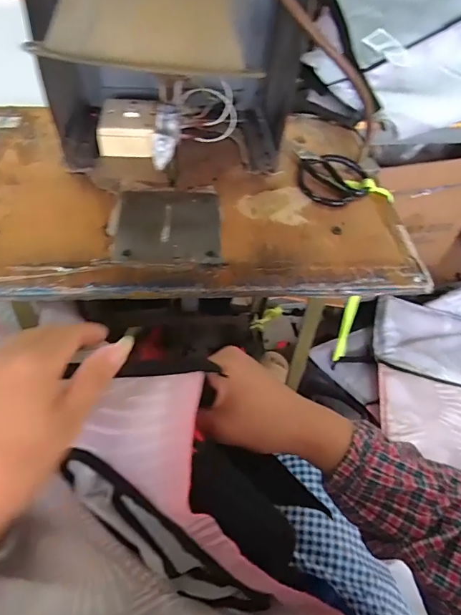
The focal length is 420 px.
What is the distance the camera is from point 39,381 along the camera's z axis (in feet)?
0.824

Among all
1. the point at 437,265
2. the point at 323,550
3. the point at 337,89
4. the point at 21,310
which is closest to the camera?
the point at 323,550

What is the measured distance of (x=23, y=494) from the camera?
0.777 ft

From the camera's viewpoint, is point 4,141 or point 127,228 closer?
point 127,228

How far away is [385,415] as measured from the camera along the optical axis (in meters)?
1.052

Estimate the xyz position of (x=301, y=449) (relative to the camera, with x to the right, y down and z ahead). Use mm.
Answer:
(53, 107, 318)

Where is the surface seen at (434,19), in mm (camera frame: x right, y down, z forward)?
(365, -514, 725)

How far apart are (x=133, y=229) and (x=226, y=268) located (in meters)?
0.128

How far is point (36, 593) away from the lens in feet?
1.284

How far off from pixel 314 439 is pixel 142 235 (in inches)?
12.47

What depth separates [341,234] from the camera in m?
0.536

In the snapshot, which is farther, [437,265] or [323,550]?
[437,265]

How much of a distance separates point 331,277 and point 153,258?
20.9cm

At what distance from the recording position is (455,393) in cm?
106.2

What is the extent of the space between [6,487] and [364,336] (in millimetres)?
1128

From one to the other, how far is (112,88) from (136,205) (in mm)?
280

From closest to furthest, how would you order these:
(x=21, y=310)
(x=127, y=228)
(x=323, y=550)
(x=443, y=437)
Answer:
(x=323, y=550), (x=127, y=228), (x=21, y=310), (x=443, y=437)

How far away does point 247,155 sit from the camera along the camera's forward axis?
2.060 feet

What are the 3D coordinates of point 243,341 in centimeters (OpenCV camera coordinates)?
(3.8, 10.3, 126.0)

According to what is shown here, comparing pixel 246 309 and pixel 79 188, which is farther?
pixel 246 309

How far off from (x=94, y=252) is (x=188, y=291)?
4.89 inches

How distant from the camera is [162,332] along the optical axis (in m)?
1.240

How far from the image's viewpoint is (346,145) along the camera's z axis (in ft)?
2.208
